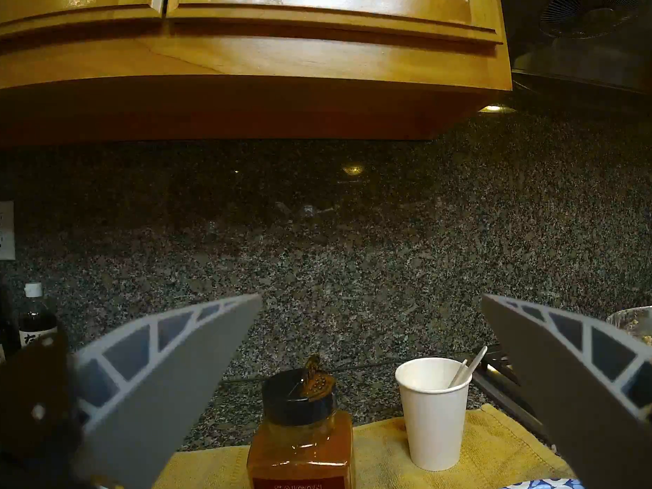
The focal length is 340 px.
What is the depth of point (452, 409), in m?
0.344
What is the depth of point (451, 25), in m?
0.410
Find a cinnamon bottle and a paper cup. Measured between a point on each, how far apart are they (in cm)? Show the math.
Cinnamon bottle: pixel (300, 467), depth ≈ 21.1 cm
Paper cup: pixel (433, 407), depth ≈ 34.2 cm
Gap in the image plane ≈ 12.0 cm
Depth gap = 34.2 − 21.1 = 13.1 cm
Straight-line distance = √(gap in the image plane² + depth gap²) = √(12.0² + 13.1²) = 17.8 cm
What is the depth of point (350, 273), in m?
0.663
